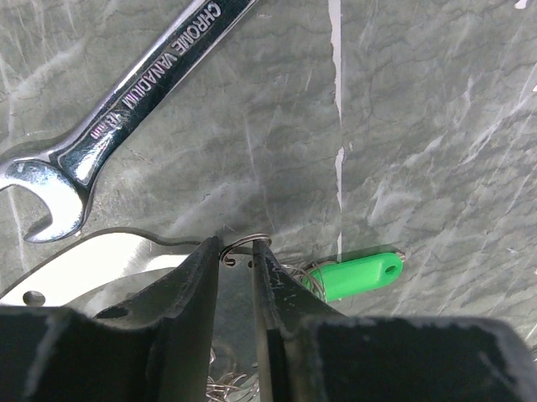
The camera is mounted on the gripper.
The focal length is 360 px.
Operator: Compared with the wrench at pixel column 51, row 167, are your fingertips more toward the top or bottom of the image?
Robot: bottom
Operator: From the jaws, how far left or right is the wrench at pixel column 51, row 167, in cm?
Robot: left 6.3 centimetres
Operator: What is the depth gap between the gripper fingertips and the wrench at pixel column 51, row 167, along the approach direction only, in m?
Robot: approximately 0.008 metres
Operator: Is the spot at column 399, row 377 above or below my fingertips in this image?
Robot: below
